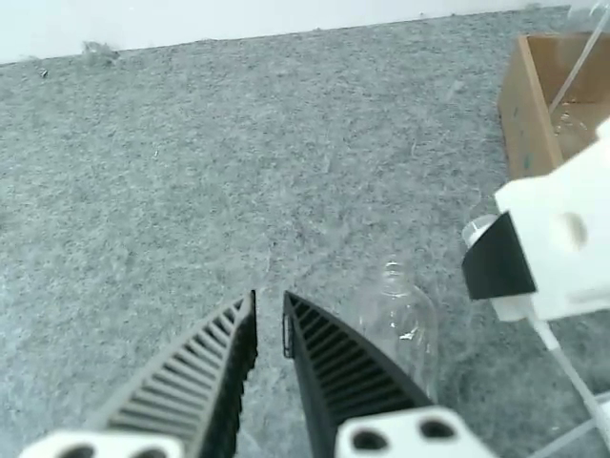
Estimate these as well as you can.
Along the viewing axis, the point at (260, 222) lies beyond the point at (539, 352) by 72 millimeters.
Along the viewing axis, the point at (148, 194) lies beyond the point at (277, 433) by 110 millimeters.
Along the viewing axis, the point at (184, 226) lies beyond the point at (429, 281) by 46 millimeters.
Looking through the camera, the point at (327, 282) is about 294 millimeters away.
